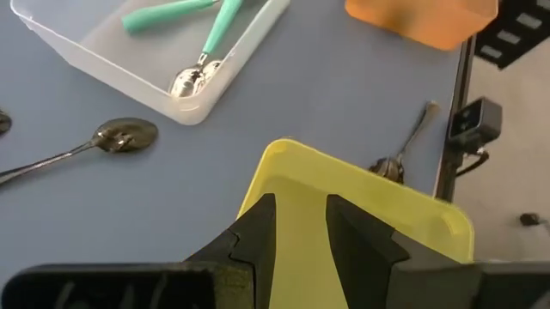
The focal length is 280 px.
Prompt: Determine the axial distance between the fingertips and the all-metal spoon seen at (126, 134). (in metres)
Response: 0.168 metres.

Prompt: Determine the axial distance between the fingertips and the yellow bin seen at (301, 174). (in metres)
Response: 0.157 metres.

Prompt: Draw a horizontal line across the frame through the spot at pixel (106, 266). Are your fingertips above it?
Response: Yep.

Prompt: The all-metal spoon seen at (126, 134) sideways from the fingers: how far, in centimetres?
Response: Left by 16.0 centimetres.

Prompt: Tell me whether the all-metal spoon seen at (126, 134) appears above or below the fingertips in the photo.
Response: Above.

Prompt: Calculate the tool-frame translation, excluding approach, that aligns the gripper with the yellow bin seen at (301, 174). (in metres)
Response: Right by 0.013 metres; down by 0.055 metres.

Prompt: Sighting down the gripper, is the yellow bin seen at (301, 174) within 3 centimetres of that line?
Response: Nope.

